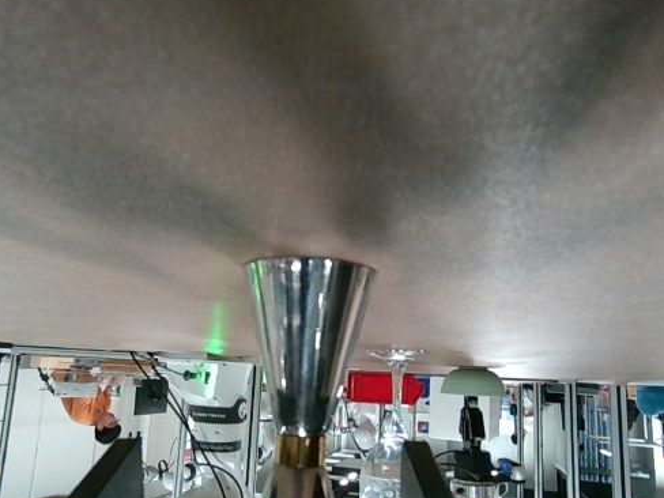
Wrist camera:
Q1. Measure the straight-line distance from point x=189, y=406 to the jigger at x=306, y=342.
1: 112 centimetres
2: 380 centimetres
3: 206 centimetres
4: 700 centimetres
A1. 1

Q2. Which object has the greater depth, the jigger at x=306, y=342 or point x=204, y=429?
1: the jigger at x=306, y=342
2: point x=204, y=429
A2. 2

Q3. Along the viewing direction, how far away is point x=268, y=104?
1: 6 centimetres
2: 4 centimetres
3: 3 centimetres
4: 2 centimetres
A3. 1

